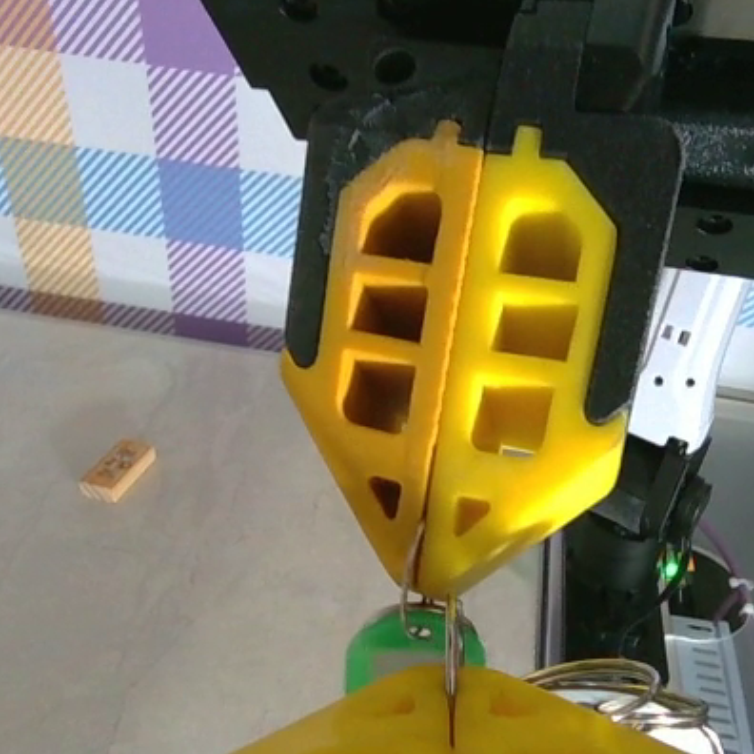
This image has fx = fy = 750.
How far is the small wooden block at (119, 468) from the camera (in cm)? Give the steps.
Actual size: about 6.4 cm
Endpoints: (91, 497), (146, 442)
Size in the image = sqrt((146 - 91)^2 + (497 - 442)^2) = 78 px
Depth = focal length * actual size / size in the image = 750 * 6.4 / 78 = 61.5 cm
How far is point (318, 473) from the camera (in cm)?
63.7
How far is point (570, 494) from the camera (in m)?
0.10
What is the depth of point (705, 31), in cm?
11.0
